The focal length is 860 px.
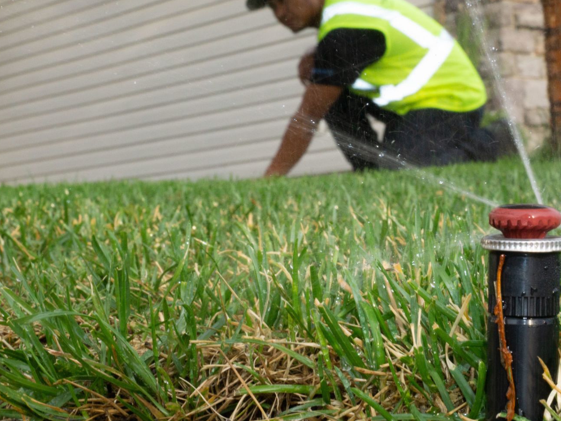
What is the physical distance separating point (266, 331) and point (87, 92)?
820 centimetres

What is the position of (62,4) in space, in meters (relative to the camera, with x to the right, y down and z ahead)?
(-1.35, -1.28, 5.29)

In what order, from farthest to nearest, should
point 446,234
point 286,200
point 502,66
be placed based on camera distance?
point 502,66 → point 286,200 → point 446,234

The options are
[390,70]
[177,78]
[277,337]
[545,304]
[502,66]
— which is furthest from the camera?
[177,78]

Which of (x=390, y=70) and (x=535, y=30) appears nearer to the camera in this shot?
(x=390, y=70)

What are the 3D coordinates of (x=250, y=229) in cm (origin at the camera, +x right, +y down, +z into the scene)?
(-8, 5, 241)

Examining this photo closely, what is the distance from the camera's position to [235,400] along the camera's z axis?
4.27ft

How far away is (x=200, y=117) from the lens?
8243mm

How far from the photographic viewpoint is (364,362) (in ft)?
4.02

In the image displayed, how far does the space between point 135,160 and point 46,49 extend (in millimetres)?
1656

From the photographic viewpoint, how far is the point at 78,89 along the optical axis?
9233 millimetres

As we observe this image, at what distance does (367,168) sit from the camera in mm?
4918

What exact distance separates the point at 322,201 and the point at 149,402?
5.78 ft

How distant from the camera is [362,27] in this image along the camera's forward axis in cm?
280

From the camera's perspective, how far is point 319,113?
291 centimetres

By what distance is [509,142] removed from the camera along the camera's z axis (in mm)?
3450

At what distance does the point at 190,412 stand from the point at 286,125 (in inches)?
247

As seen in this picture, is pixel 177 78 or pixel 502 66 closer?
pixel 502 66

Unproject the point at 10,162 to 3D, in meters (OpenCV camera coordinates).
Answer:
(-3.25, -0.57, 10.24)

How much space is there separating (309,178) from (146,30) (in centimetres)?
455

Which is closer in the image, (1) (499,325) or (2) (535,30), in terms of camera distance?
(1) (499,325)

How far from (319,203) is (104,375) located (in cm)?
170

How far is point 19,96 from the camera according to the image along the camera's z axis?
32.2 ft
